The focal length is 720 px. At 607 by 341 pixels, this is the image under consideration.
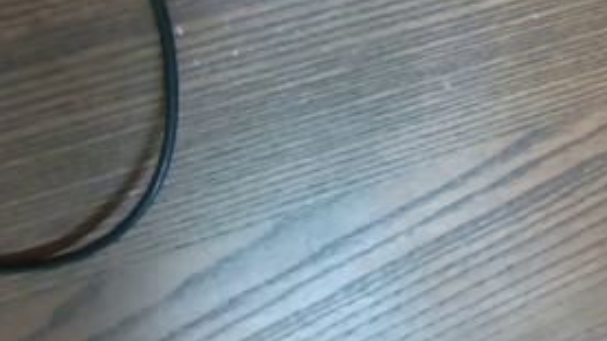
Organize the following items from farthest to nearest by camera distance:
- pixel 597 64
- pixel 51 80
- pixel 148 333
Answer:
pixel 148 333 → pixel 597 64 → pixel 51 80

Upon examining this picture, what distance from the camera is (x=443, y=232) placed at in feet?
0.968

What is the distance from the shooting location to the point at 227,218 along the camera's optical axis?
0.281 m

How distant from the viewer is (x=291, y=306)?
0.986 feet

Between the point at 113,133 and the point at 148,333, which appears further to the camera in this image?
the point at 148,333

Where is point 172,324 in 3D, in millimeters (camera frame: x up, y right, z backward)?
(-60, -49, -296)

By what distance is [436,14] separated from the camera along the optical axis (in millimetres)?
257

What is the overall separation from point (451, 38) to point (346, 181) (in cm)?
6.8

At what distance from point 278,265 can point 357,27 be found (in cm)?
10.0

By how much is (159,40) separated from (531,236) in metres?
0.171

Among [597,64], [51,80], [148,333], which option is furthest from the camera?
[148,333]

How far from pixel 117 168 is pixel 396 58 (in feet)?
0.348

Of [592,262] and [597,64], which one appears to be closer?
[597,64]

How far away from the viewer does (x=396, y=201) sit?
0.940ft

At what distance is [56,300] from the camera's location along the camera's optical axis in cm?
28.6

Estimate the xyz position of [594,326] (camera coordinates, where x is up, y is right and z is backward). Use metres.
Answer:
(-0.076, 0.140, -0.328)

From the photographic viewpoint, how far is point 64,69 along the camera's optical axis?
0.824 ft

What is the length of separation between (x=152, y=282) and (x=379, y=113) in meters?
0.107

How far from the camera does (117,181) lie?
0.269 meters

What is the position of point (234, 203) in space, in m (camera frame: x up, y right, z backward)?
(-0.012, -0.024, -0.278)

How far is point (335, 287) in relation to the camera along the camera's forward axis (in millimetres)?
299

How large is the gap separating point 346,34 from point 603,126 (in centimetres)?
11.8

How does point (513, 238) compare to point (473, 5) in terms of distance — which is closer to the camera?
point (473, 5)
